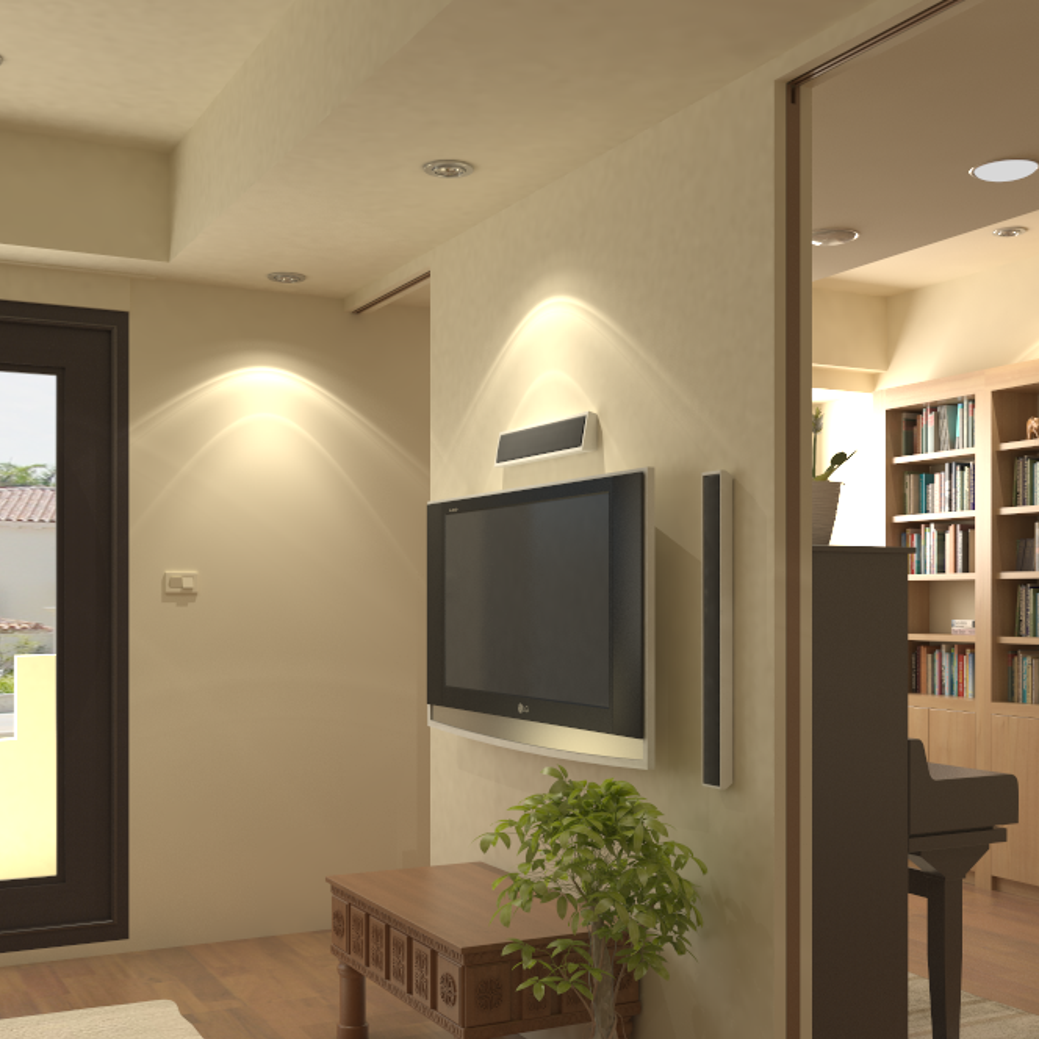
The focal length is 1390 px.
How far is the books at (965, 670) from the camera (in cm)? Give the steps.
Edge pixels: (966, 648), (965, 698)
Actual size ≈ 24.9 cm
Size in pixels = sqrt((966 - 965)^2 + (698 - 648)^2) = 50 px
Distance from the camera = focal length * actual size / size in pixels = 1390 * 24.9 / 50 = 692.2 cm
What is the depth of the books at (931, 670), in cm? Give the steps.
Edge pixels: (931, 646), (931, 695)
Actual size ≈ 25.0 cm
Size in pixels = 695 - 646 = 49 px
Distance from the camera = focal length * actual size / size in pixels = 1390 * 25.0 / 49 = 709.2 cm
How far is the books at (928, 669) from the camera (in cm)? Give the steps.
Edge pixels: (926, 645), (927, 694)
Actual size ≈ 25.2 cm
Size in pixels = sqrt((927 - 926)^2 + (694 - 645)^2) = 49 px
Distance from the camera = focal length * actual size / size in pixels = 1390 * 25.2 / 49 = 714.9 cm
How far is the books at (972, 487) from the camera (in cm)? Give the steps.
Edge pixels: (974, 458), (974, 510)
Actual size ≈ 25.6 cm
Size in pixels = 510 - 458 = 52 px
Distance from the camera = focal length * actual size / size in pixels = 1390 * 25.6 / 52 = 684.3 cm
